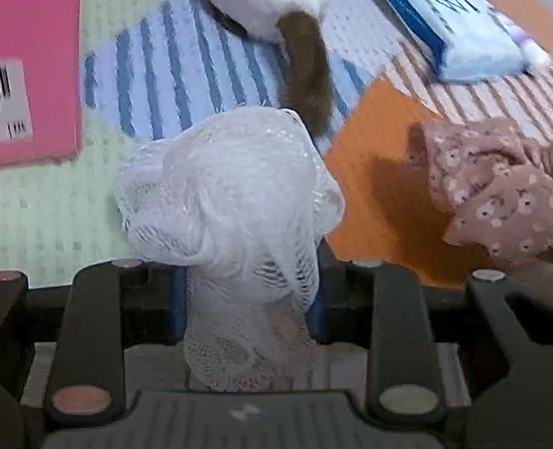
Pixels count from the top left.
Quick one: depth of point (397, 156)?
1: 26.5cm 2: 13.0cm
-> 1: 26.5cm
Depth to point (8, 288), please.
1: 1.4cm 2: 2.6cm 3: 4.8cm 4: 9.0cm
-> 4: 9.0cm
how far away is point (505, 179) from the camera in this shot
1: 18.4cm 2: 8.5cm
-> 1: 18.4cm
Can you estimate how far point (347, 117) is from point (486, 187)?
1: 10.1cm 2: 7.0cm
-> 1: 10.1cm
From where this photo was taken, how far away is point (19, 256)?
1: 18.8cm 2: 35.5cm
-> 1: 18.8cm
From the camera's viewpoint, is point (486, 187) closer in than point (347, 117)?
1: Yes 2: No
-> 1: Yes
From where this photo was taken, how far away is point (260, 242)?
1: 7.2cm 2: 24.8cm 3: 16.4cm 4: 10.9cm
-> 4: 10.9cm
